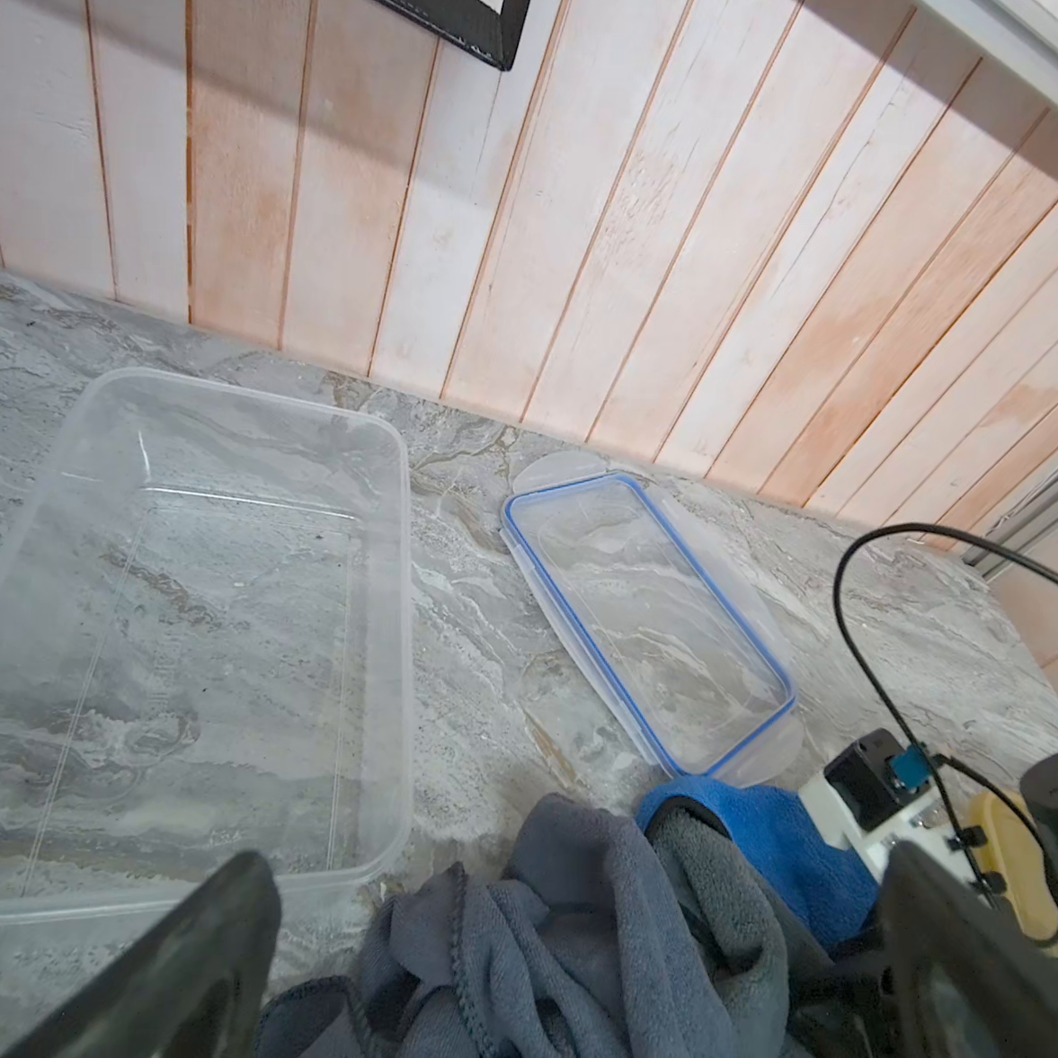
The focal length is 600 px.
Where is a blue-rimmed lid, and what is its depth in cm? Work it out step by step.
Position in the image: (677, 659)
Endpoints: (561, 483), (769, 775)
Span in the image = √((769 − 561)² + (775 − 483)²) = 359 px
Physical span ≈ 25.7 cm
Distance = focal length × physical span ÷ span in the image = 600 × 25.7 ÷ 359 = 43.0 cm
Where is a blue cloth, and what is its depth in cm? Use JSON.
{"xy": [821, 880], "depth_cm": 33.5}
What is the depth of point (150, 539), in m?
0.334
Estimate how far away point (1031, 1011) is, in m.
0.066
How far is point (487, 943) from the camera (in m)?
0.227
